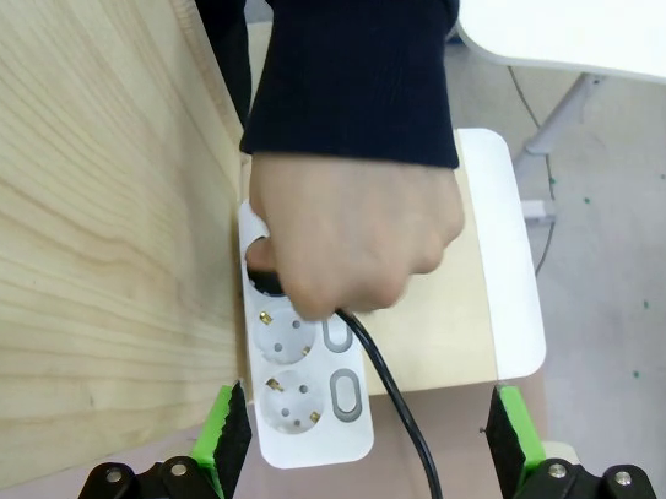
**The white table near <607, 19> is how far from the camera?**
46 centimeters

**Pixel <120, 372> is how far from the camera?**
12 centimeters

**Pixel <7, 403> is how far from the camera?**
7 centimeters

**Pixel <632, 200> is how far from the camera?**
134 centimeters

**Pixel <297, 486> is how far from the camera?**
32 centimeters

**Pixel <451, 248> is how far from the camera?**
32 centimeters

